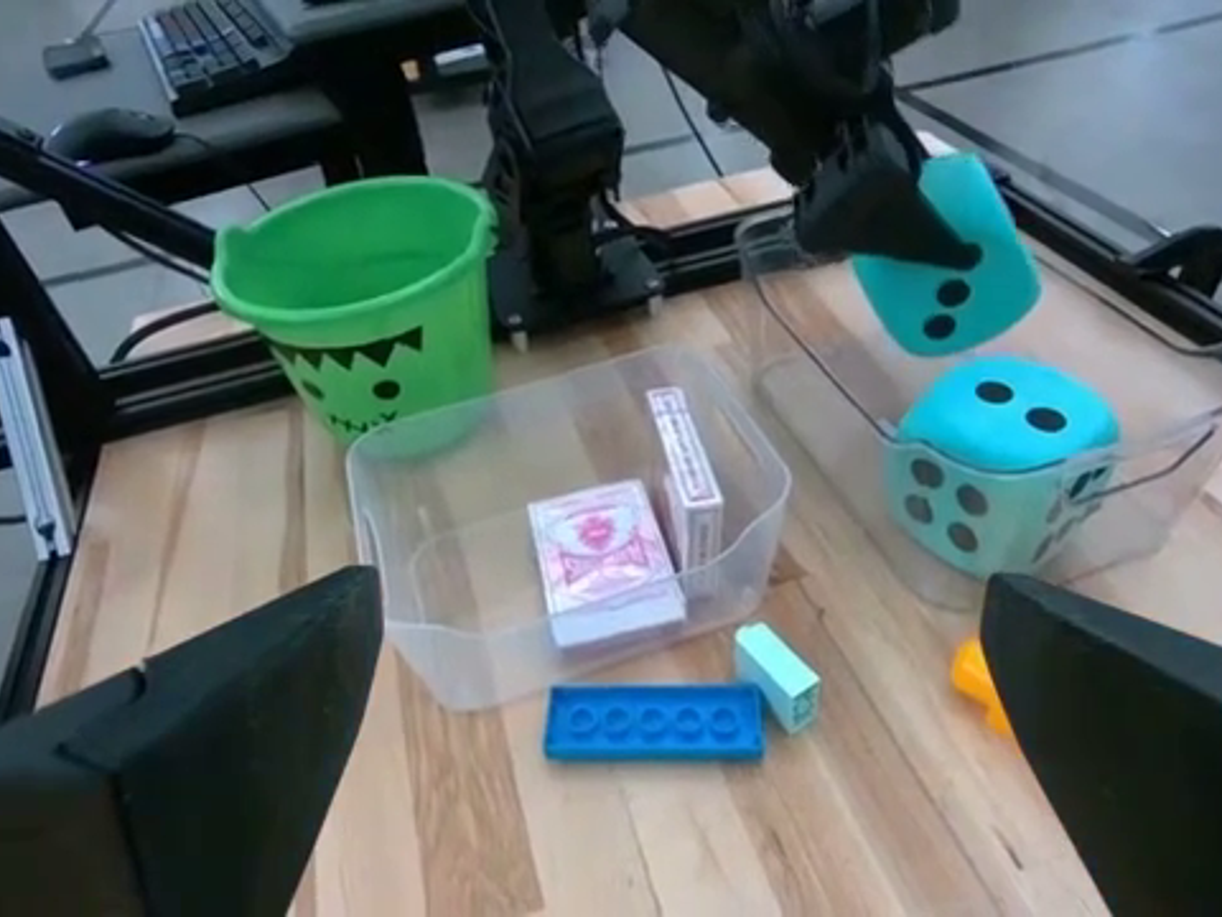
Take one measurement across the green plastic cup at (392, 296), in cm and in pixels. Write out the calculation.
True size ≈ 12.8 cm
Edge pixels: (265, 341), (484, 265)
Size in pixels = √((484 − 265)² + (341 − 265)²) = 232 px
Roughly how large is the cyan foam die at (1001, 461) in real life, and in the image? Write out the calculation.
True size ≈ 10.7 cm
Edge pixels: (934, 551), (1066, 376)
Size in pixels = √((1066 − 934)² + (551 − 376)²) = 219 px
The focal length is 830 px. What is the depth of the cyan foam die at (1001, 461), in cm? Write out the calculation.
Distance = focal length × true size / size in pixels = 830 × 10.7 / 219 = 40.6 cm
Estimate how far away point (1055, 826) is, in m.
0.331
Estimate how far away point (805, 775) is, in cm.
35.9
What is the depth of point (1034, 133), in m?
2.870
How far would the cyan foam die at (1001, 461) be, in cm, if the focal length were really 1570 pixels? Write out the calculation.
Distance = focal length × true size / size in pixels = 1570 × 10.7 / 219 = 76.7 cm
